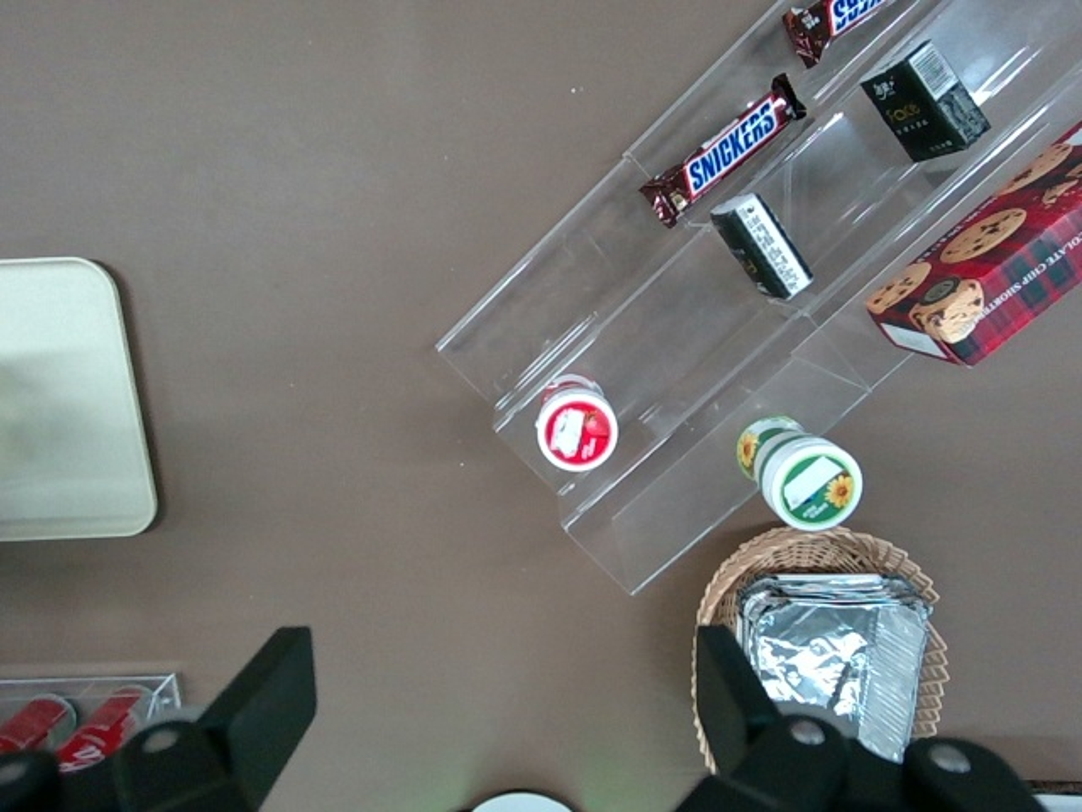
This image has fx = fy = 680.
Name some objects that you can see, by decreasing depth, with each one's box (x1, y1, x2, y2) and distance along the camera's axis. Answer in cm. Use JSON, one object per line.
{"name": "wicker basket", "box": [691, 528, 948, 773], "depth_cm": 61.6}
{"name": "clear plastic tray", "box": [438, 0, 1082, 592], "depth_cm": 59.9}
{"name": "silver foil package", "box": [737, 575, 932, 761], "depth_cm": 58.3}
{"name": "chocolate bar", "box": [639, 74, 806, 228], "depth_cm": 48.5}
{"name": "white round object", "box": [536, 384, 619, 472], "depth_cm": 40.8}
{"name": "chocolate bar", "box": [710, 195, 813, 299], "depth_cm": 40.5}
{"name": "white green lidded jar", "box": [737, 416, 862, 531], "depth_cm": 36.9}

